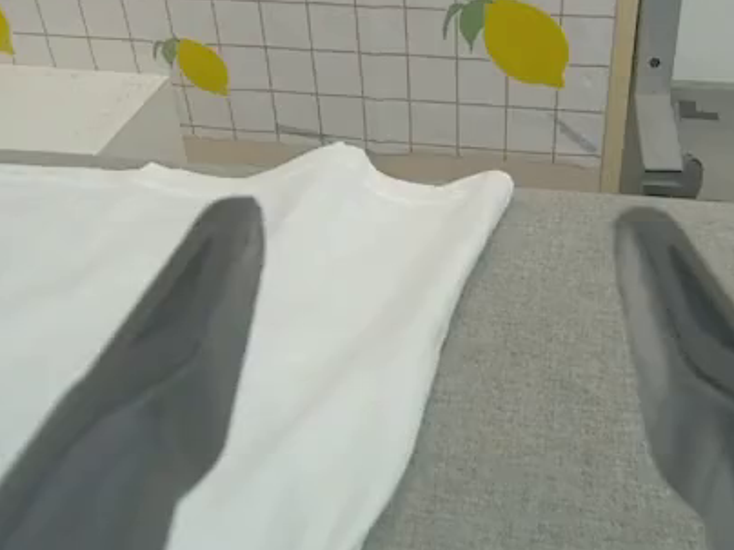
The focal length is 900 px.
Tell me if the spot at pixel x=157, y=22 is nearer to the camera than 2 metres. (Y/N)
Y.
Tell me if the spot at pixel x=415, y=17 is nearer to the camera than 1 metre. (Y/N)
Y.
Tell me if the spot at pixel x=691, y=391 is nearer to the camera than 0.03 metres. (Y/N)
N.
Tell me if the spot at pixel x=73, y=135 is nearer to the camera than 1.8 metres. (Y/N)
Y.
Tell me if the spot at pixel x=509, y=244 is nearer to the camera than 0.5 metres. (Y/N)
Y.
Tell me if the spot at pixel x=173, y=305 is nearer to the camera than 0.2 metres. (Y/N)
Y.
